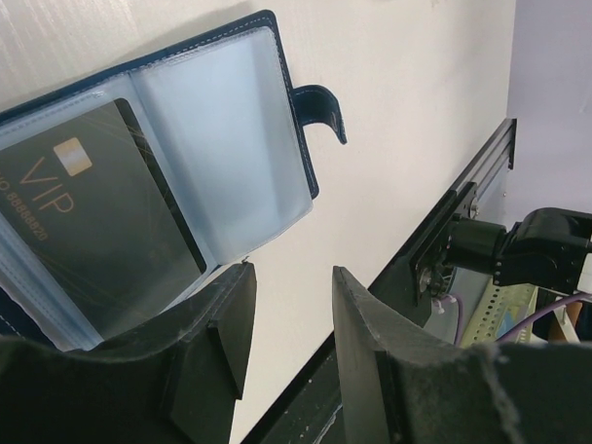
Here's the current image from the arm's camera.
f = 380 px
Operator: Point to the black VIP card, then give the depth in cm.
Robot: (94, 215), 14 centimetres
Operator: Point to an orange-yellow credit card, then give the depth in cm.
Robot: orange-yellow credit card not visible
